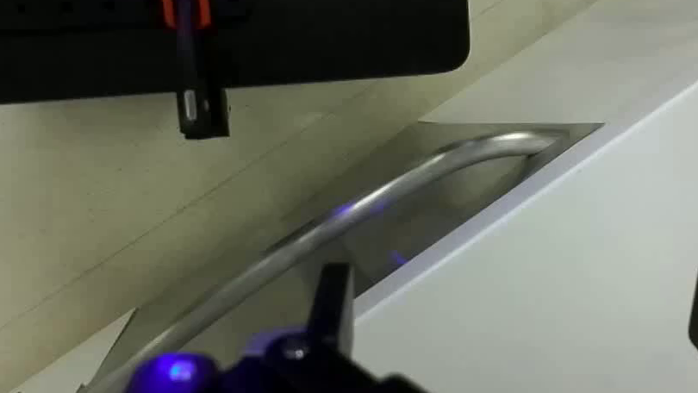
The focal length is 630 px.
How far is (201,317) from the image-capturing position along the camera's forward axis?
1.370ft

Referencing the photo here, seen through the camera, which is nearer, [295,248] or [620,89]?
[295,248]

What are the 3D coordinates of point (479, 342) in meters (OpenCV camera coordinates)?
(0.088, 0.099, 0.418)

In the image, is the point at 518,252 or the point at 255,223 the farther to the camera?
the point at 255,223

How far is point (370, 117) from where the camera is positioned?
1.007 metres

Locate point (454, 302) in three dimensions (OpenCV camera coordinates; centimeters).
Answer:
(7.0, 7.0, 41.0)

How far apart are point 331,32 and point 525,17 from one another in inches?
27.61

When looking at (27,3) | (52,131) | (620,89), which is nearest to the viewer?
(27,3)

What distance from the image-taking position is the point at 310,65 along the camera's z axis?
16.20 inches

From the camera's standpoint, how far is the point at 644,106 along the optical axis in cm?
42.7

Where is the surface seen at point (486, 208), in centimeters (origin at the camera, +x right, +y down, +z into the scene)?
(9.2, 0.8, 41.8)

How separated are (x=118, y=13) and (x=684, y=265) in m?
0.409

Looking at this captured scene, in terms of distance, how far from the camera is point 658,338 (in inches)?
17.38

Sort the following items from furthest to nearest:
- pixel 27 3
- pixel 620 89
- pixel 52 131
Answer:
pixel 52 131, pixel 620 89, pixel 27 3

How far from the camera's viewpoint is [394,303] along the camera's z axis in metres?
0.401

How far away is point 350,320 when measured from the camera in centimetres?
14.0

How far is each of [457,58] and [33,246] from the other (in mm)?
781

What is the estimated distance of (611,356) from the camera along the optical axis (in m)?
0.437

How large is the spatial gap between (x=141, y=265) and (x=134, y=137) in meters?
0.195

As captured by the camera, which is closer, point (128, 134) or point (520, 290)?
point (520, 290)

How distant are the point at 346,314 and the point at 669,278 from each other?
37.7 centimetres

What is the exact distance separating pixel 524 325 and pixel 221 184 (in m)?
0.665

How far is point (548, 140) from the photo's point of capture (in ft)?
1.463
